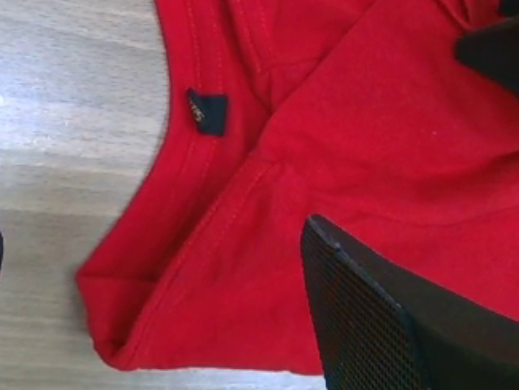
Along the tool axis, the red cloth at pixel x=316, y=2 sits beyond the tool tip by 130 mm.
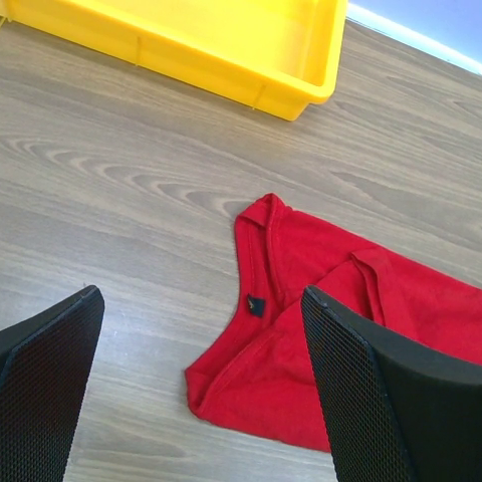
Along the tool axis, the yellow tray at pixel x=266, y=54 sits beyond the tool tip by 372 mm.
